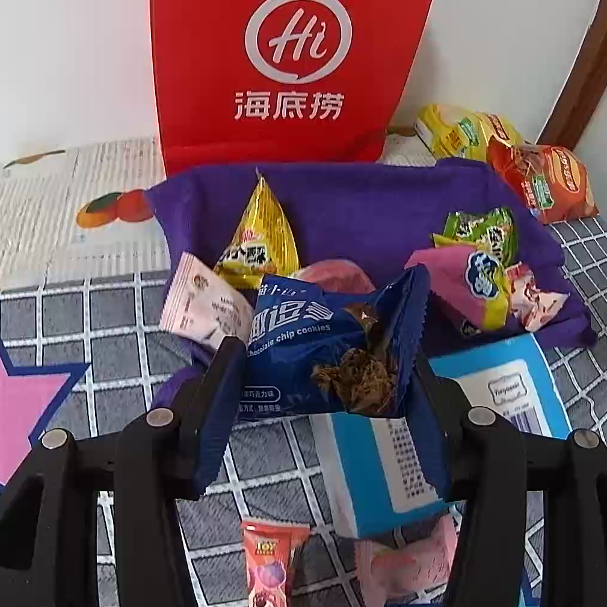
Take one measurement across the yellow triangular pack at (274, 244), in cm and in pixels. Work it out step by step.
Physical span ≈ 4.9 cm
Opposite edges: (237, 227), (298, 256)
Apparent span = √((298 - 237)² + (256 - 227)²) = 68 px
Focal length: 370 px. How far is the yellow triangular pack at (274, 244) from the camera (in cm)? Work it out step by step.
Distance from the camera = focal length · physical span / apparent span = 370 · 4.9 / 68 = 26.7 cm
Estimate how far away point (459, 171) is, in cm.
37.9
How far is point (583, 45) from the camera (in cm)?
46.8
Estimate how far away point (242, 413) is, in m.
0.107
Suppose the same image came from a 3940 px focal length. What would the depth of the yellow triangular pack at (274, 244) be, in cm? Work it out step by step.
Distance from the camera = focal length · physical span / apparent span = 3940 · 4.9 / 68 = 283.9 cm
